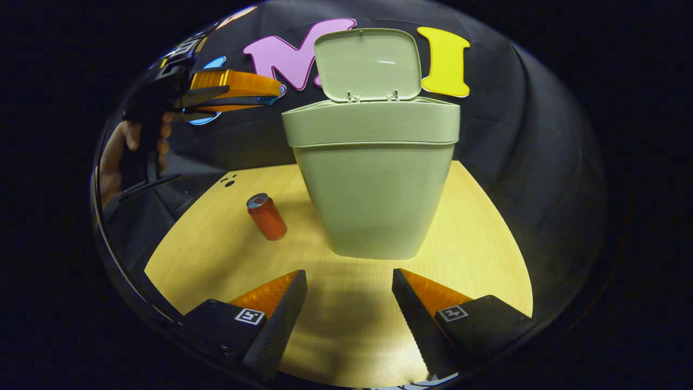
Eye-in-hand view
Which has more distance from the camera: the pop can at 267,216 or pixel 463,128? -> pixel 463,128
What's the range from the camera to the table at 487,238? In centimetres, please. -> 27.6 cm
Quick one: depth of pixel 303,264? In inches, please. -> 12.4 in
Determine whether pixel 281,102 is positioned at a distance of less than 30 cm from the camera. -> no
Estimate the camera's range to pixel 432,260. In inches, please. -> 10.8 in
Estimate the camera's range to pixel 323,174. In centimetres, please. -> 19.2 cm
